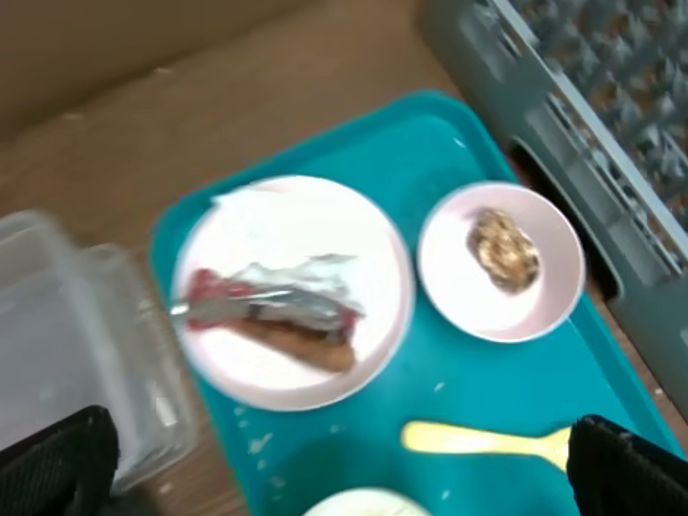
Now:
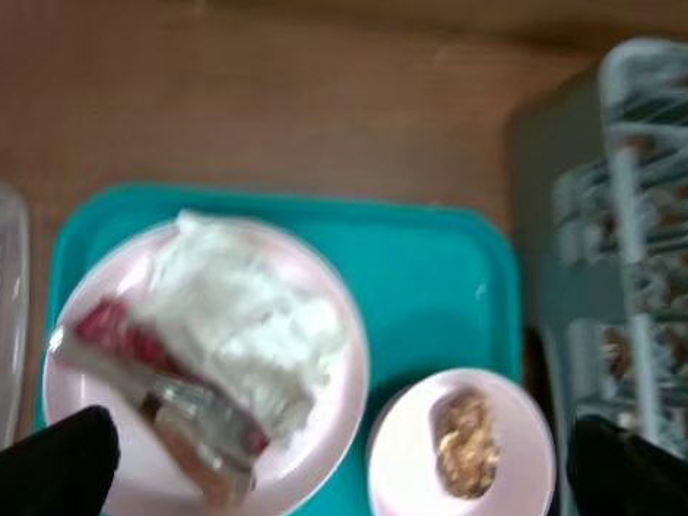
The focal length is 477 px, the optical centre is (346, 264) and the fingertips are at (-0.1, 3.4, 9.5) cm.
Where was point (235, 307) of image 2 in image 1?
[284, 237]
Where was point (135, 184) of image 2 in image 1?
[178, 195]
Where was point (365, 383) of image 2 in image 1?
[402, 247]
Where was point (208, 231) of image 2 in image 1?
[239, 197]
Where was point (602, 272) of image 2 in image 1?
[522, 64]
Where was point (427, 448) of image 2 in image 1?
[476, 267]
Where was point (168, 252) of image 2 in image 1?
[220, 221]
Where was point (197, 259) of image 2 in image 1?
[243, 217]
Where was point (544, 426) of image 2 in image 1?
[552, 204]
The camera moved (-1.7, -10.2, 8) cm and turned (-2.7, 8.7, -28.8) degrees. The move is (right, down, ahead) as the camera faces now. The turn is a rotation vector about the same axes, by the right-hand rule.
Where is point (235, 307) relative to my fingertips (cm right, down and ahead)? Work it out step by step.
In image 1: (284, 237)
Lens distortion: small
With the camera's turn undone = (284, 237) rotated by (2.7, -8.7, 28.8) degrees = (238, 168)
Parallax in y = 168 - 307 = -139 px
Pixels from centre = 168 - 264 = -96 px
Depth = (focal length * move down - pixels from centre * move ahead) / parallax = (477 * (-10.2) - (-96) * 8) / (-139) = (-4865.4 - (-768)) / (-139) = -4097.4 / (-139) = 29.5 cm
Right of the camera = (x - centre x) * depth / focal length = (235 - 346) * 29.5 / 477 = -6.9 cm
Down from the camera = (y - centre y) * depth / focal length = (307 - 264) * 29.5 / 477 = 2.7 cm
Offset = (right, down, depth) - fingertips = (-6.9, 2.7, 29.5) - (-0.1, 3.4, 9.5) = (-6.8, -0.7, 20.0) cm
Between the fingers? no
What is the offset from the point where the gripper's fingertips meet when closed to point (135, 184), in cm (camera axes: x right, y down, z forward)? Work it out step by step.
In image 1: (178, 195)
Lens distortion: small
With the camera's turn undone = (178, 195) rotated by (2.7, -8.7, 28.8) degrees = (157, 71)
Parallax in y = 71 - 184 = -113 px
Pixels from centre = 71 - 264 = -193 px
Depth = (focal length * move down - pixels from centre * move ahead) / parallax = (477 * (-10.2) - (-193) * 8) / (-113) = (-4865.4 - (-1544)) / (-113) = -3321.4 / (-113) = 29.4 cm
Right of the camera ≈ -13.2 cm
Down from the camera ≈ -5.0 cm
Offset = (right, down, depth) - fingertips = (-13.2, -5.0, 29.4) - (-0.1, 3.4, 9.5) = (-13.1, -8.4, 19.9) cm
Between the fingers? no
